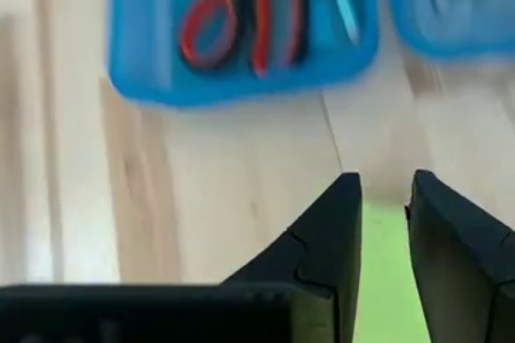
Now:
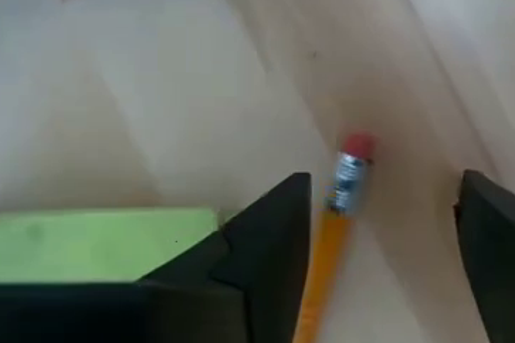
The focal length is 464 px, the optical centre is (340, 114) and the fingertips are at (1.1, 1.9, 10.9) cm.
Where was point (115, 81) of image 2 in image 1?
[436, 151]
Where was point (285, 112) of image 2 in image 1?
out of view
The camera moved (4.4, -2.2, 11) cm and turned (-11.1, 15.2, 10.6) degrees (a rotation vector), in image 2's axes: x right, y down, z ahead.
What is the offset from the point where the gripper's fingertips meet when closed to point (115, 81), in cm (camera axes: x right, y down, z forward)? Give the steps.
In image 1: (436, 151)
Lens distortion: small
Without the rotation = (436, 151) rotated by (11.1, -15.2, -10.6) degrees = (309, 54)
Disparity in x = 309 - 115 = 194 px
Pixels from centre = 309 - 340 = -31 px
Depth = (focal length * move right - pixels from centre * move ahead) / disparity = (464 * 4.4 - (-31) * 11) / 194 = (2041.6 - (-341)) / 194 = 2382.6 / 194 = 12.3 cm
Right of the camera = (x - centre x) * depth / focal length = (115 - 340) * 12.3 / 464 = -6.0 cm
Down from the camera = (y - centre y) * depth / focal length = (81 - 114) * 12.3 / 464 = -0.9 cm
Offset = (right, down, depth) - fingertips = (-6.0, -0.9, 12.3) - (1.1, 1.9, 10.9) = (-7.1, -2.8, 1.4) cm
Between the fingers? no
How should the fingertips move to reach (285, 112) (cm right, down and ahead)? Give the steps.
In image 1: out of view, so can't triangulate
Depth ≈ 11.8 cm
Right of the camera = (x - centre x) * depth / focal length = (285 - 340) * 11.8 / 464 = -1.4 cm
Down from the camera = (y - centre y) * depth / focal length = (112 - 114) * 11.8 / 464 = -0.1 cm
Offset = (right, down, depth) - fingertips = (-1.4, -0.1, 11.8) - (1.1, 1.9, 10.9) = (-2.5, -2.0, 0.9) cm
Between the fingers? maybe
